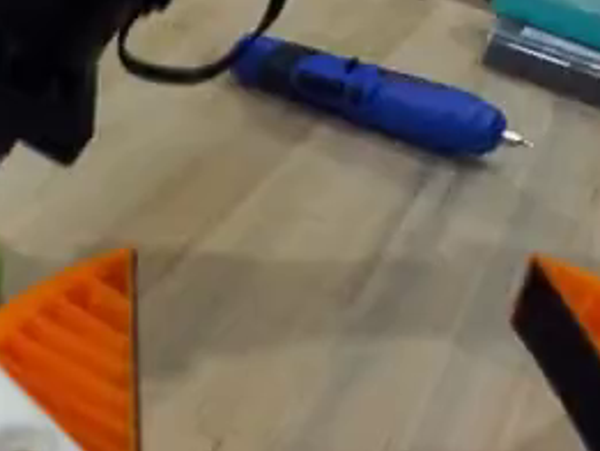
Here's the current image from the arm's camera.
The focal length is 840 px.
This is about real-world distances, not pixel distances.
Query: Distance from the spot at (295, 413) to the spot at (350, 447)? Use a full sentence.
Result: The 3D distance between the spot at (350, 447) and the spot at (295, 413) comes to 28 mm.
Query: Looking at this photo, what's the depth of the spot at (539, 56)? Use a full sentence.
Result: The range from the camera to the spot at (539, 56) is 795 mm.
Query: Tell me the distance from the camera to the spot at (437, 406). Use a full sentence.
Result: The photo places the spot at (437, 406) at a depth of 427 mm.
